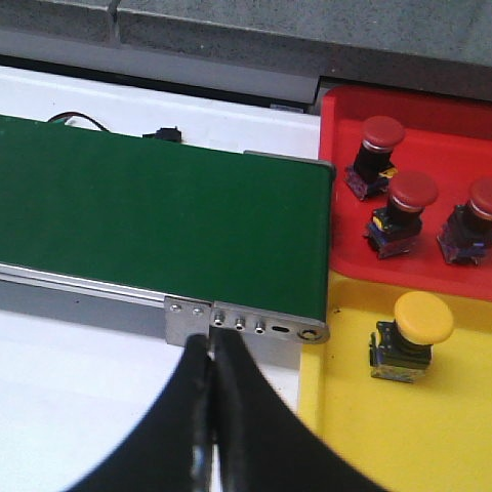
Prompt: As the image shows it, is the small metal bracket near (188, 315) left or right of the yellow tray near (459, 429)?
Response: Left

Prompt: The yellow tray near (459, 429) doesn't move. Which direction in the frame, up or down, does the yellow button near (422, 317) have to travel to reach it?
Response: Down

Prompt: To reach the red button near (383, 132), which way would the small metal bracket need to slide across the image, right or left?
Response: Right

Prompt: In this photo, is the yellow button near (422, 317) on the left or the right side of the gripper?
Response: Right

Prompt: Is the yellow tray near (459, 429) down or up from the small metal bracket, going by the image?
Response: Down

Prompt: Compared to the yellow tray near (459, 429), which way vertically is the red button near (383, 132) in the image, down or up?
Response: Up

